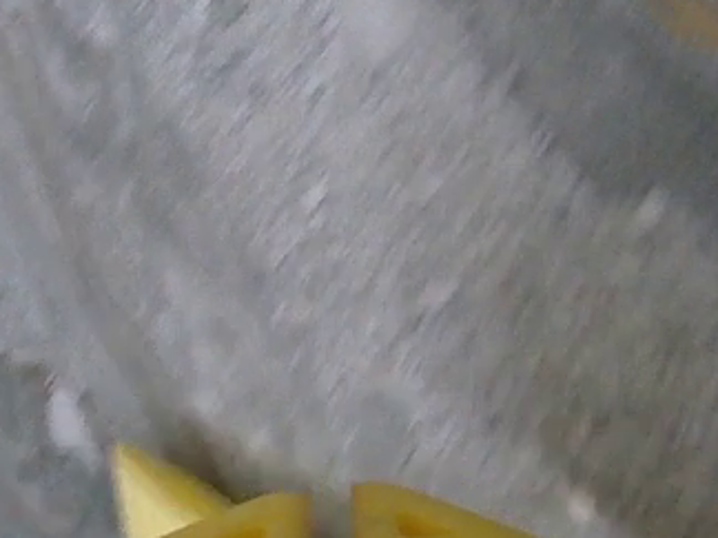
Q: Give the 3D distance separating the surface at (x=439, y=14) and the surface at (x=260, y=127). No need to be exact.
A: 36 millimeters.
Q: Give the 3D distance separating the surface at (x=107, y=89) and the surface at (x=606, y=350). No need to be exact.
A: 97 millimeters.
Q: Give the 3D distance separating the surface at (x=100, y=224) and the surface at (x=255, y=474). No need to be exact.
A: 55 millimeters.
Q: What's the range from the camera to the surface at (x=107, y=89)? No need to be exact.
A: 147 millimeters.
